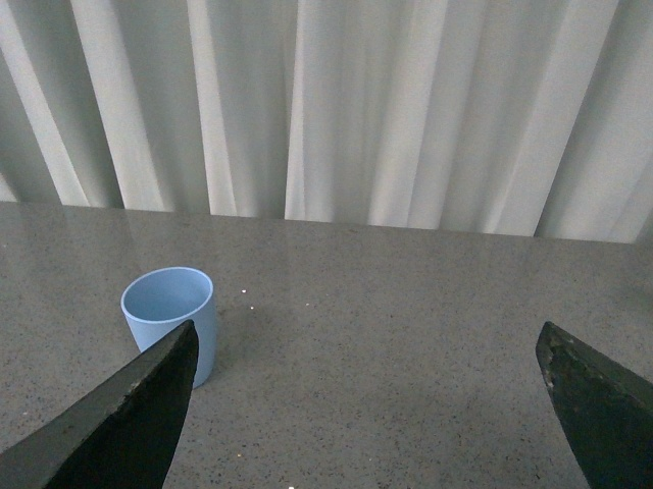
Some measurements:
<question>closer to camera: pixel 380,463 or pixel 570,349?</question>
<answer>Pixel 570,349.</answer>
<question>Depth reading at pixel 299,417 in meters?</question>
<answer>0.370 m.</answer>
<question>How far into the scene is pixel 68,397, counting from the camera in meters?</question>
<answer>0.383 m.</answer>
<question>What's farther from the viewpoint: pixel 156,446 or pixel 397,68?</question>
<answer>Pixel 397,68.</answer>
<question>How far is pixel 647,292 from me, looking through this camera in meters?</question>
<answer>0.545 m.</answer>
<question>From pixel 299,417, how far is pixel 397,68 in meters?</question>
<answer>0.456 m.</answer>
